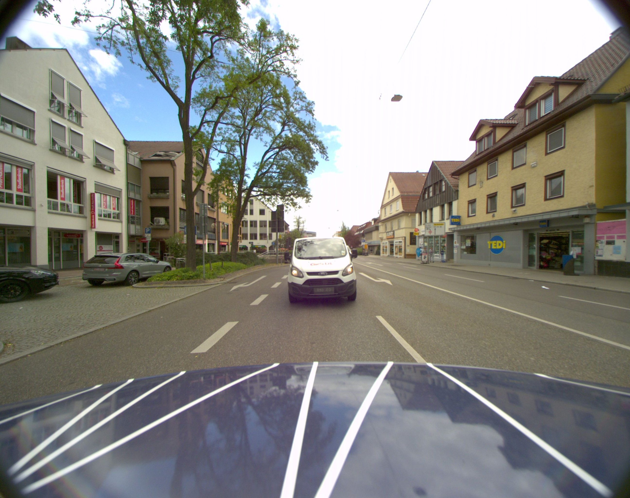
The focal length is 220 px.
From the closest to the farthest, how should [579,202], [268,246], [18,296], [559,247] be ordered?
[18,296] → [579,202] → [559,247] → [268,246]

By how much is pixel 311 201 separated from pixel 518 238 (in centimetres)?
1566

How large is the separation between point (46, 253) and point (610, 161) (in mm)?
32907

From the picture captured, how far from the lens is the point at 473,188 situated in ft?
63.8

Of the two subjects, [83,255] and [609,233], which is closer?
[609,233]

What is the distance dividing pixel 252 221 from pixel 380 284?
57111 mm

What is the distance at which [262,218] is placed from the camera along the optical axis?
59.3 meters

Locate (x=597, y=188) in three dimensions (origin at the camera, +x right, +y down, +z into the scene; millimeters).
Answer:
(13908, -3087, 10938)

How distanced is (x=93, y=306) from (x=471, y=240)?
26.3 meters

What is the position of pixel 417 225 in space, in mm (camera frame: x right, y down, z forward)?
(13725, -3578, 29899)

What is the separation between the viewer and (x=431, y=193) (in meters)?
26.8

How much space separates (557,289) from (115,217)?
3019 centimetres

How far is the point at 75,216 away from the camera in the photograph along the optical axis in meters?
16.4

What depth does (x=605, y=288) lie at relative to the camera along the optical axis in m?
8.50

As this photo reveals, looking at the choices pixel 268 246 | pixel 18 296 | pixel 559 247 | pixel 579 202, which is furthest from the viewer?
pixel 268 246

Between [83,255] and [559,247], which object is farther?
[83,255]

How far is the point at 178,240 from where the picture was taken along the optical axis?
2455 cm

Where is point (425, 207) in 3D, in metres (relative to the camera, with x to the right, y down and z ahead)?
(13.67, -5.48, 27.53)

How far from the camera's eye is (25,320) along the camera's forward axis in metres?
6.02

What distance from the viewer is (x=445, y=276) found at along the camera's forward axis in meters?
12.6

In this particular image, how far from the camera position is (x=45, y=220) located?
14.5 metres

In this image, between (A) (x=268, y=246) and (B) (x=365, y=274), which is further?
(A) (x=268, y=246)

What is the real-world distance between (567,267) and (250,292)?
51.7 ft
